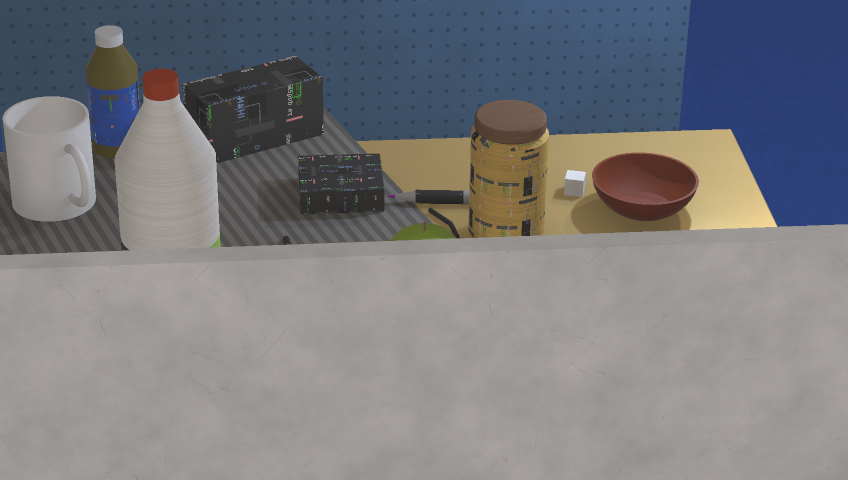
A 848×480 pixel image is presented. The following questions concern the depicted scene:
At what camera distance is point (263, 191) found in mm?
2120

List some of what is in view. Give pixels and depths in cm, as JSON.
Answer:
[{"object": "bottle", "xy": [111, 91], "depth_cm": 213.6}, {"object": "mug", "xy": [49, 158], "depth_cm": 202.1}]

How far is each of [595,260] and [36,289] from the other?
16.08 inches

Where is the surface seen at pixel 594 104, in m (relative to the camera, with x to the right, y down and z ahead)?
(0.223, -0.178, 2.555)

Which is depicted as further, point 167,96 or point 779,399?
point 167,96

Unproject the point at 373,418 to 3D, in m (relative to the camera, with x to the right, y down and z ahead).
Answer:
(-0.039, 0.137, 1.496)

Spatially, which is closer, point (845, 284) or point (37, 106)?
point (845, 284)

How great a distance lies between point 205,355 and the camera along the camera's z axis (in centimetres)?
145.2

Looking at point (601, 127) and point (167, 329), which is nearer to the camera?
point (167, 329)

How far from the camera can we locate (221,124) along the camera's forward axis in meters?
2.151

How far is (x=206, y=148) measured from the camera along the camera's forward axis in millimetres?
1692

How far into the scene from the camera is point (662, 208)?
2.036m

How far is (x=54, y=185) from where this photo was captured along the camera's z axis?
80.25 inches

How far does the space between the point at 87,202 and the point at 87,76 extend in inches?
7.11

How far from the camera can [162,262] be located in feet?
4.621

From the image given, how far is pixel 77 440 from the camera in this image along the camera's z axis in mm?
1481

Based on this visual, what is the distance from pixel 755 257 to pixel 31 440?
56.2cm

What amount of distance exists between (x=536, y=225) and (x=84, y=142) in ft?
1.577
